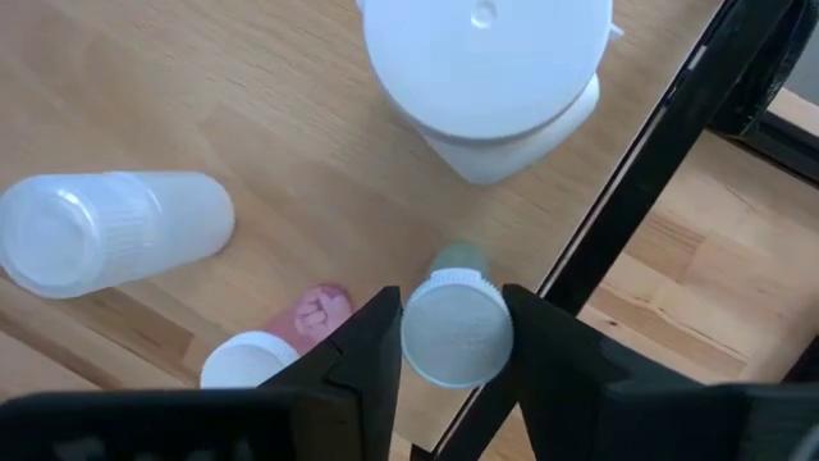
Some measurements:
[request] Would moving the white jar seen at [484, 63] leftward in the camera view bring it horizontally closer to the pink bottle seen at [260, 351]?
[reply] yes
[request] Suppose a depth sensor's output is colored so far things are bright and near things are dark. Which of the pink bottle seen at [260, 351] or the white jar seen at [484, 63] shows up brighter?
[reply] the pink bottle
[request] Were the wrist camera rolled upside down about its lens axis, would the white jar seen at [484, 63] show up to the left or right of the pink bottle seen at [260, 351]?
[reply] left
